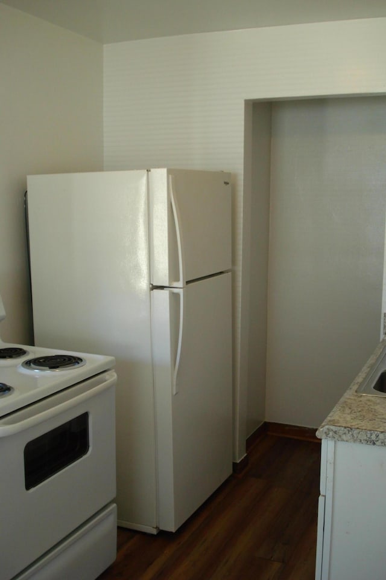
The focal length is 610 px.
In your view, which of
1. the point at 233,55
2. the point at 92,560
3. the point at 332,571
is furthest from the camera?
the point at 233,55

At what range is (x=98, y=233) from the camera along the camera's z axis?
2.66 m

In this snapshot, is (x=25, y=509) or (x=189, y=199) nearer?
(x=25, y=509)

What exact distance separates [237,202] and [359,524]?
190 cm

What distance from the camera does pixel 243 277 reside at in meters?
3.29

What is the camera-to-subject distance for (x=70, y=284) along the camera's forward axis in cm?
275

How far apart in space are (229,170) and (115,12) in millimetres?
939

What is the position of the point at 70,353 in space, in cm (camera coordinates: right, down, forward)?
(-49, 25, 245)

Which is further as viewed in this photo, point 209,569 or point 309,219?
point 309,219

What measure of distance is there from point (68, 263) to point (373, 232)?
1.88m

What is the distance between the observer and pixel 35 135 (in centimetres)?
289

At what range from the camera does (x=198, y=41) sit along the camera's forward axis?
3191 mm

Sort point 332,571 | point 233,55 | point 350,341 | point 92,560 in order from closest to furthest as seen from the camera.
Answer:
point 332,571, point 92,560, point 233,55, point 350,341

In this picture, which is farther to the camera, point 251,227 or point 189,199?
point 251,227

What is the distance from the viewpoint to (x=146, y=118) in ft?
11.0

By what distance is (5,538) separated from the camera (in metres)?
1.86

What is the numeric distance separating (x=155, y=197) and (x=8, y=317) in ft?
2.93

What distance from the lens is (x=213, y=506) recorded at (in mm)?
3068

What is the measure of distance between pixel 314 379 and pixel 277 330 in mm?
387

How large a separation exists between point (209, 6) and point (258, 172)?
111 centimetres

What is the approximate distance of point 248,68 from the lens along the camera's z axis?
3119 mm

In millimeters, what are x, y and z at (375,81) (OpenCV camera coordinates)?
(871, -992, 2914)

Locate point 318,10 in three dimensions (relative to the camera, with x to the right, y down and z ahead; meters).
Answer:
(0.57, -1.26, 2.75)
